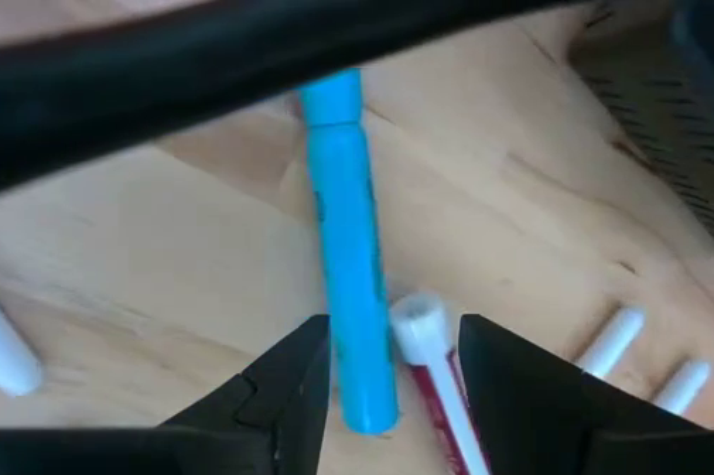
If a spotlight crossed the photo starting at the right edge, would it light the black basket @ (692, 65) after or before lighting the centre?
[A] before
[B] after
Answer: A
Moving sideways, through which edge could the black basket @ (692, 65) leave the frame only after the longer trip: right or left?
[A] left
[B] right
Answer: A
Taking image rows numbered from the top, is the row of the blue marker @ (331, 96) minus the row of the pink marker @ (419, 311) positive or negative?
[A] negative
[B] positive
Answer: A
